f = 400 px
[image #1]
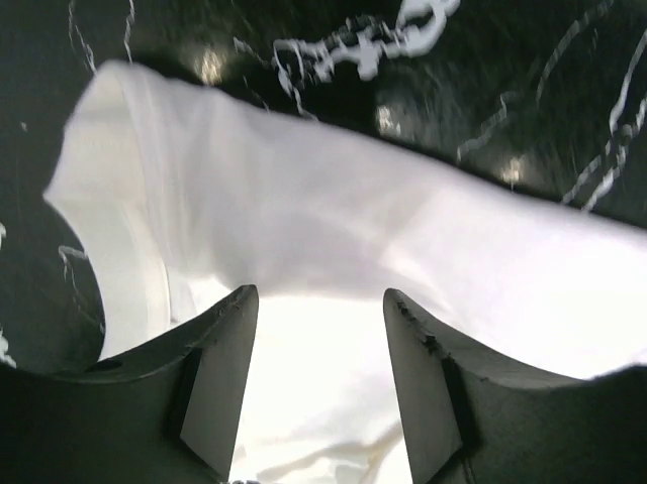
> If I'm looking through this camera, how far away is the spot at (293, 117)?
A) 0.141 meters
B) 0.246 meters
A)
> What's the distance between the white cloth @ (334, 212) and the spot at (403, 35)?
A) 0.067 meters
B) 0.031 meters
A)
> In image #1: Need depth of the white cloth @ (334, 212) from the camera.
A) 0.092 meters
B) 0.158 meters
B)
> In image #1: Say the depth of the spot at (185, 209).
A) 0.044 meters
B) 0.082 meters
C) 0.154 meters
C)
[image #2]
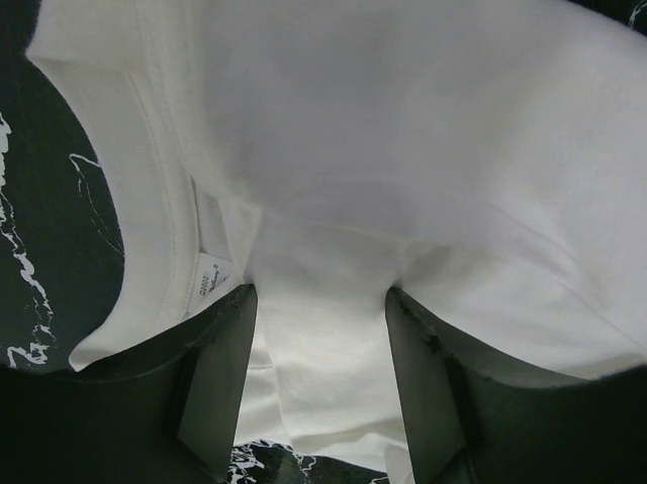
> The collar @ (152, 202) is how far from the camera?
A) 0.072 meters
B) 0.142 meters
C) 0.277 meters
B)
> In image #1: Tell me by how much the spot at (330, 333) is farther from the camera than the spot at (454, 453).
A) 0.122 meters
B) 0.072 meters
A)
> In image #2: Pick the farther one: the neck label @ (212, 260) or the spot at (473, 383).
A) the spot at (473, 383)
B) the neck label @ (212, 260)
B)
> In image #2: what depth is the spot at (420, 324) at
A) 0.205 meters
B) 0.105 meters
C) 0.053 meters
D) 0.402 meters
B)
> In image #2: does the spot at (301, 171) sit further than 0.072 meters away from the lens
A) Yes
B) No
A)
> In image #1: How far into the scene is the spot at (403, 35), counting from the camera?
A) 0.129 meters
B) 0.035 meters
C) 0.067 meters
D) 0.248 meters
A)
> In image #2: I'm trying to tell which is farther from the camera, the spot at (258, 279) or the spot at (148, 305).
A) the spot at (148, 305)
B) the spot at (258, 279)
A)
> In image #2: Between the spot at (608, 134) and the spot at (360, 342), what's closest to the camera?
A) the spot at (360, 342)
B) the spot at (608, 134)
B)
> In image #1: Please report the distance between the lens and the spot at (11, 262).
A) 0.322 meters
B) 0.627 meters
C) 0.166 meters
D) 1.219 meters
C)
